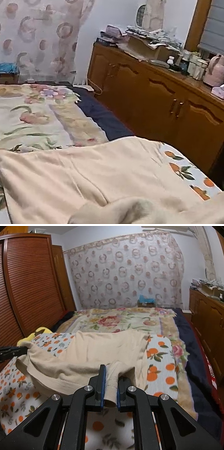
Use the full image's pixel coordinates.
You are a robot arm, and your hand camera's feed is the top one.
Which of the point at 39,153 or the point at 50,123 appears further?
the point at 50,123

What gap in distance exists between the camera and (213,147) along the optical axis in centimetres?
128.1

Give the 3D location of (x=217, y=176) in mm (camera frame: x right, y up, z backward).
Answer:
(658, -368, -1352)

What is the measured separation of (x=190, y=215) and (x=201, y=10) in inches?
78.06

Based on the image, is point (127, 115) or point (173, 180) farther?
point (127, 115)

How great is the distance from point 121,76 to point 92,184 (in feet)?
5.583

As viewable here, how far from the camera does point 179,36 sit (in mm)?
1948

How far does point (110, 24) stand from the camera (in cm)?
224.9

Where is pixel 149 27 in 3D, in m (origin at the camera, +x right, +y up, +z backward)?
(0.329, 0.756, -2.018)

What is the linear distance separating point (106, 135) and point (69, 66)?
1.294 m

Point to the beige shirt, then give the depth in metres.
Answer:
(85, 184), 0.297 metres

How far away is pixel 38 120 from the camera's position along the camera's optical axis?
104.1cm

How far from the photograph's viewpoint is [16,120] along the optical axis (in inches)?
38.99

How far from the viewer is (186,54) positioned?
1809mm

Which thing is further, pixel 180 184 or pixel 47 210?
pixel 180 184

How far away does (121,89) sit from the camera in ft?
6.466

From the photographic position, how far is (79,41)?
217.2cm

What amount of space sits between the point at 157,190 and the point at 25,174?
177 mm
